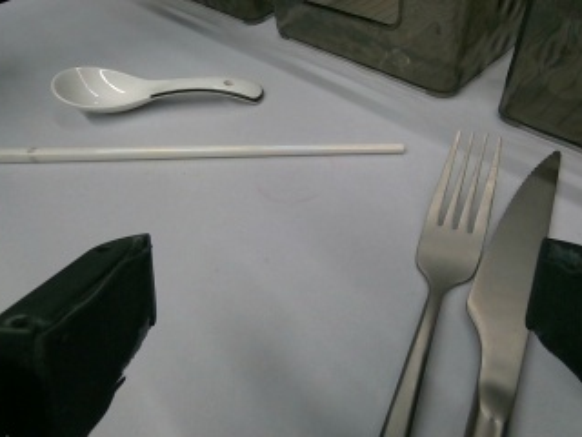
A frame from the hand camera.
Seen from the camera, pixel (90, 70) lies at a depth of 26.1 cm.
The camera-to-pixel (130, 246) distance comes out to 7.8 cm.
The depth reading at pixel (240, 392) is 13.4 cm.
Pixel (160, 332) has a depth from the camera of 15.4 cm.
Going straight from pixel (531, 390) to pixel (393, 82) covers 17.4 cm.
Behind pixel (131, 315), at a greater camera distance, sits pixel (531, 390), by 4.3 cm.
